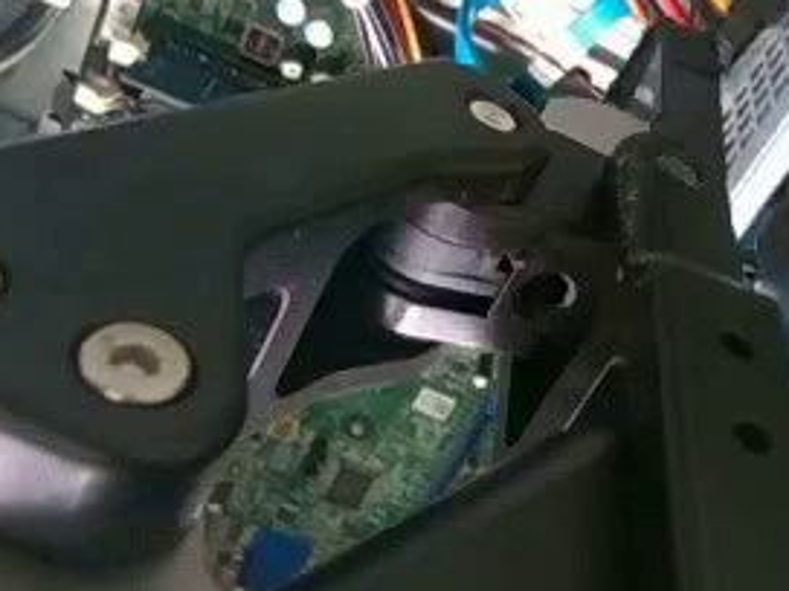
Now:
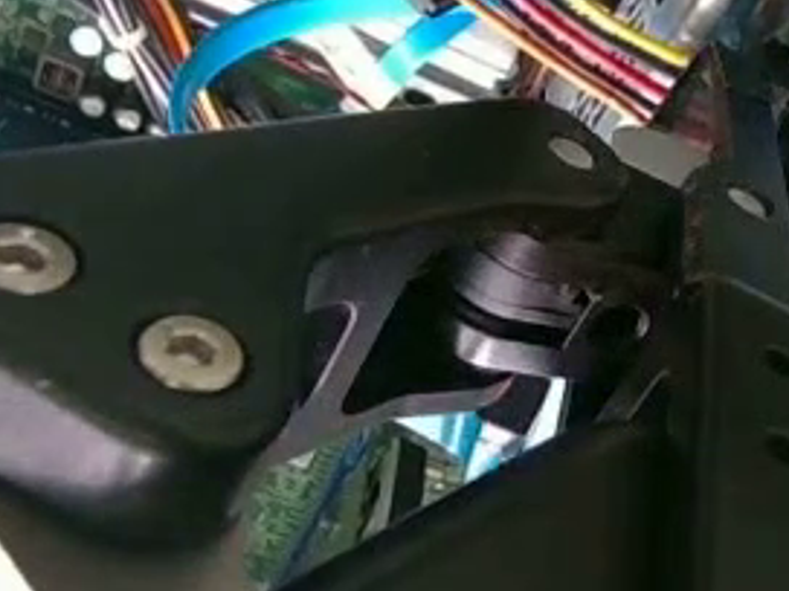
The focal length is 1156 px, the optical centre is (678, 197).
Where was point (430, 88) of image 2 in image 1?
[589, 62]
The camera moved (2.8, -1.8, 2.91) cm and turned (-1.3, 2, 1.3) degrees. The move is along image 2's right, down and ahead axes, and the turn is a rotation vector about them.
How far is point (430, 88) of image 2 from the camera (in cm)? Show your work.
In image 1: (589, 62)
Lens distortion: small
Corrected for the turn = (589, 62) rotated by (1.3, -2, -1.3) degrees = (545, 37)
Shift in x = 545 - 430 = 115 px
Pixels from centre = 545 - 678 = -133 px
Depth = (focal length · move right - pixels from centre · move ahead) / shift = (1156 · 2.8 - (-133) · 2.91) / 115 = (3236.8 - (-387.03)) / 115 = 3623.83 / 115 = 31.5 cm
